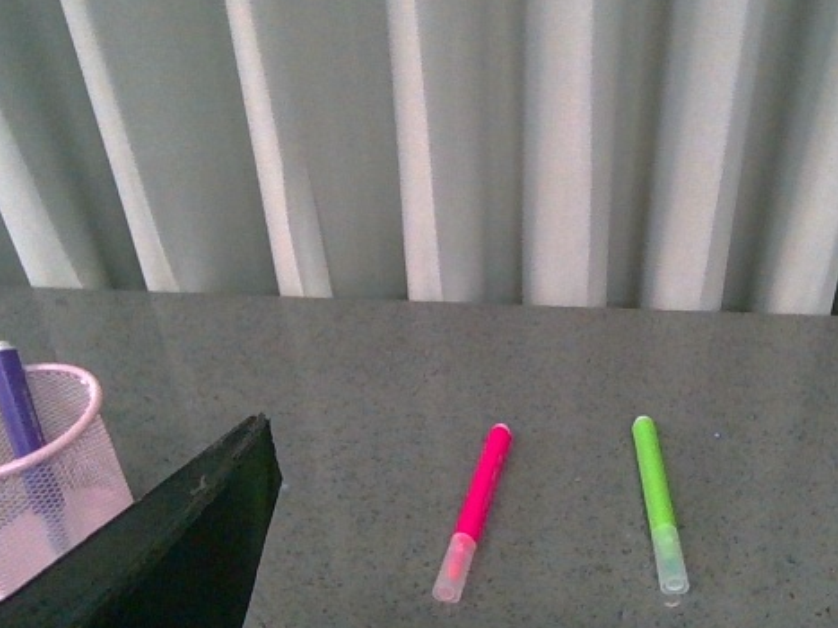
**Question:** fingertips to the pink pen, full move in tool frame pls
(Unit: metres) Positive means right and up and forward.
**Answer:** (-0.025, -0.261, 0.221)

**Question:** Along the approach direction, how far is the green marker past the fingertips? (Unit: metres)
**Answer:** 0.212

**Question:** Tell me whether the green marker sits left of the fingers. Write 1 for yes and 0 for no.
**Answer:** 0

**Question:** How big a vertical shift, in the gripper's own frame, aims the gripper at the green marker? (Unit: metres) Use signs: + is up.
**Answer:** -0.258

